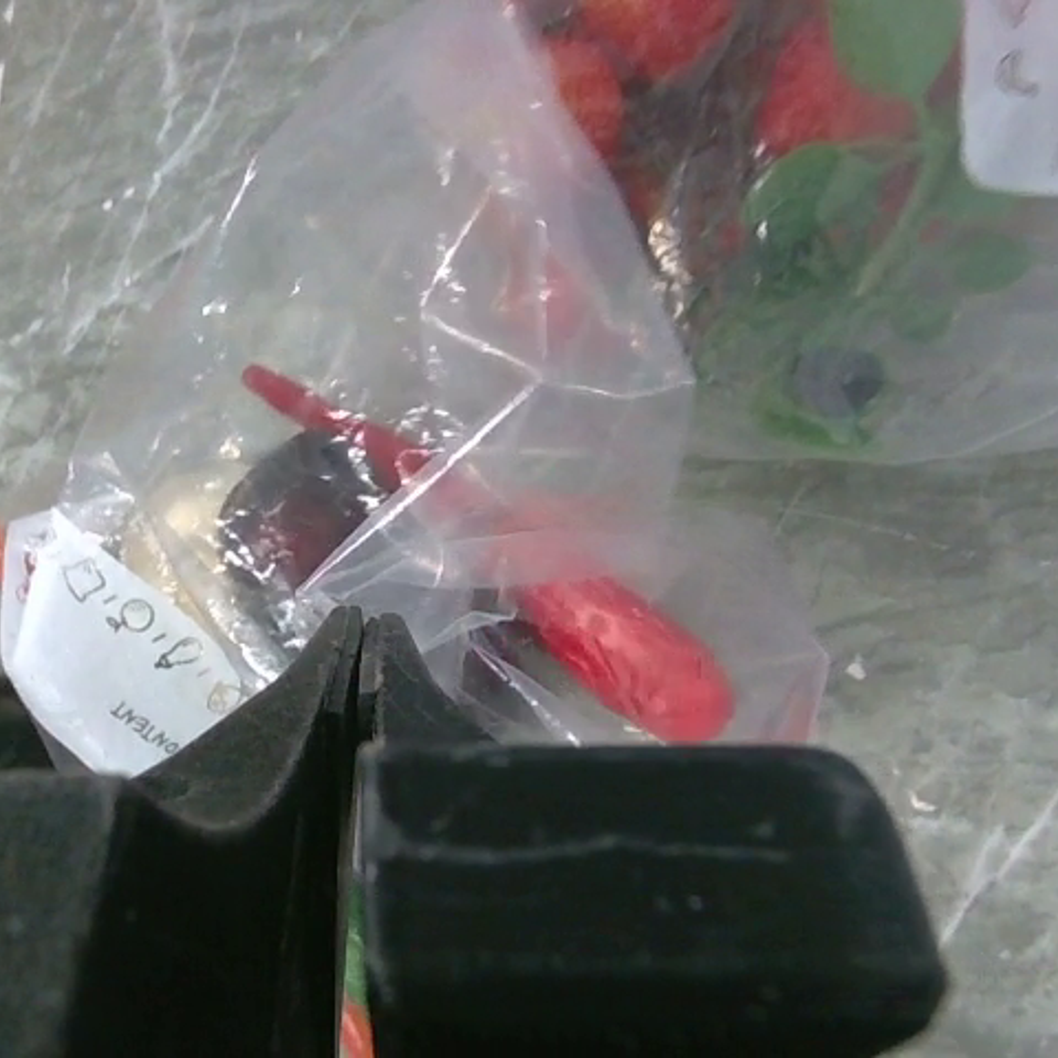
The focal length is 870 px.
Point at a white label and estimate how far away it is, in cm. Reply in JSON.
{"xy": [122, 677], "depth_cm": 24.8}
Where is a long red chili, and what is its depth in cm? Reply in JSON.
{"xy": [640, 662], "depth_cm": 21.4}
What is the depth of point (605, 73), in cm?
19.4
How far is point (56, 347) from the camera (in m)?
0.340
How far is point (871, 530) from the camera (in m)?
0.230
